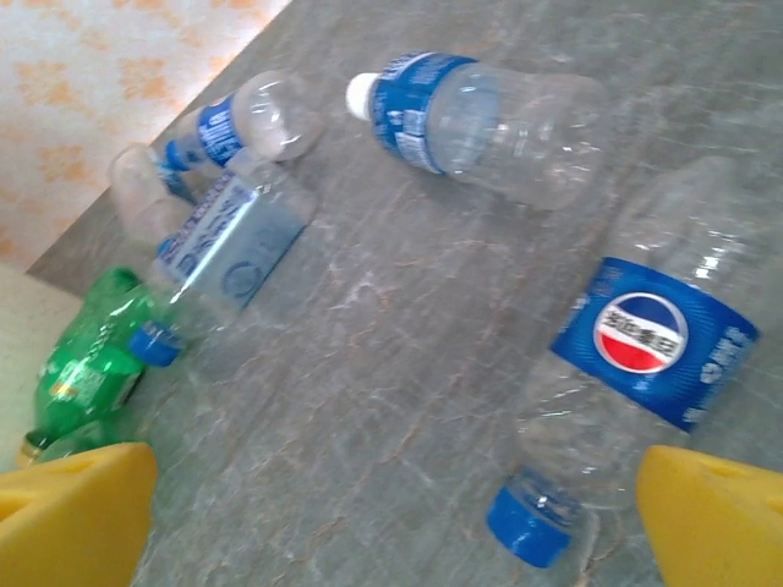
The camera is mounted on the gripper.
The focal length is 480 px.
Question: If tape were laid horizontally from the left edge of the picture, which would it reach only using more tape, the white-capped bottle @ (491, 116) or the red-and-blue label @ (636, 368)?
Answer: the red-and-blue label

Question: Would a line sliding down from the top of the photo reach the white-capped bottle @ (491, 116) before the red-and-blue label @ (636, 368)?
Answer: yes

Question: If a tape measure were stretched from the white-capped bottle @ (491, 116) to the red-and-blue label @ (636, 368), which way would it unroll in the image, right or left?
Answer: right

